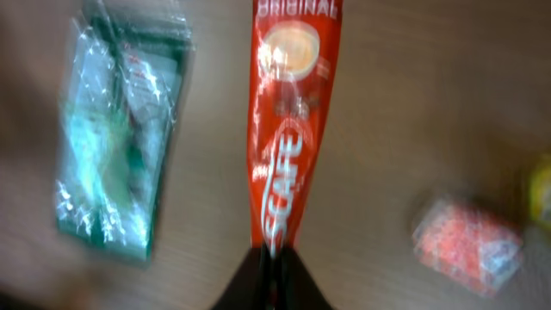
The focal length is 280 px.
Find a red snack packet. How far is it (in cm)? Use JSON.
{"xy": [467, 244], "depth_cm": 27.3}
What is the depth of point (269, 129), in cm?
7.4
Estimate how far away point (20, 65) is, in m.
0.350
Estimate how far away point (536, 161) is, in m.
0.255
